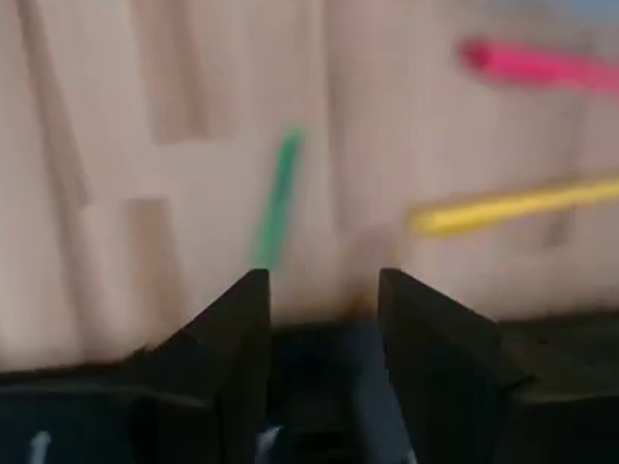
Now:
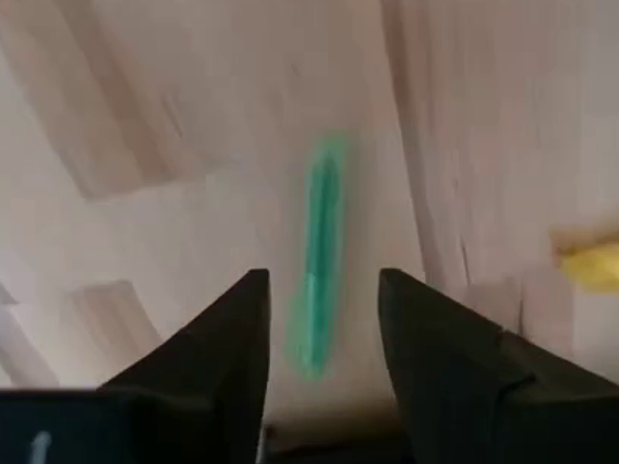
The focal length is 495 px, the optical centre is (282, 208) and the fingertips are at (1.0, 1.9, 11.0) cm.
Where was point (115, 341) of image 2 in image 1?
[142, 240]
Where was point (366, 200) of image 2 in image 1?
[310, 166]
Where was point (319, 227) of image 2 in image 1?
[282, 177]
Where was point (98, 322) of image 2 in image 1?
[138, 225]
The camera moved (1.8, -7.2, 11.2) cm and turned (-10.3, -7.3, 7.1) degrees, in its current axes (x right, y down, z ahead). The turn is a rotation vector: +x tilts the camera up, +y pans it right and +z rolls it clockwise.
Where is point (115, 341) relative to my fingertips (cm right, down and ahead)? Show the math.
In image 1: (142, 240)
Lens distortion: small
With the camera's turn undone = (142, 240) rotated by (10.3, 7.3, -7.1) degrees = (207, 164)
Shift in y = 164 − 341 = -177 px
Pixels from centre = 164 − 208 = -44 px
Depth = (focal length × move down − pixels from centre × move ahead) ÷ shift = (495 × (-7.2) − (-44) × 11.2) ÷ (-177) = (-3564 − (-492.8)) ÷ (-177) = -3071.2 ÷ (-177) = 17.4 cm
Right of the camera = (x − centre x) × depth ÷ focal length = (115 − 282) × 17.4 ÷ 495 = -5.9 cm
Down from the camera = (y − centre y) × depth ÷ focal length = (341 − 208) × 17.4 ÷ 495 = 4.7 cm
Offset = (right, down, depth) − fingertips = (-5.9, 4.7, 17.4) − (1.0, 1.9, 11.0) = (-6.9, 2.8, 6.4) cm
Between the fingers? no
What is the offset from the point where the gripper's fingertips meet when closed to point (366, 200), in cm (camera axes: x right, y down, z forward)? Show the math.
In image 1: (310, 166)
Lens distortion: small
With the camera's turn undone = (310, 166) rotated by (10.3, 7.3, -7.1) degrees = (365, 65)
Shift in y = 65 − 200 = -135 px
Pixels from centre = 65 − 208 = -143 px
Depth = (focal length × move down − pixels from centre × move ahead) ÷ shift = (495 × (-7.2) − (-143) × 11.2) ÷ (-135) = (-3564 − (-1601.6)) ÷ (-135) = -1962.4 ÷ (-135) = 14.5 cm
Right of the camera = (x − centre x) × depth ÷ focal length = (366 − 282) × 14.5 ÷ 495 = 2.5 cm
Down from the camera = (y − centre y) × depth ÷ focal length = (200 − 208) × 14.5 ÷ 495 = -0.2 cm
Offset = (right, down, depth) − fingertips = (2.5, -0.2, 14.5) − (1.0, 1.9, 11.0) = (1.5, -2.1, 3.5) cm
Between the fingers? no
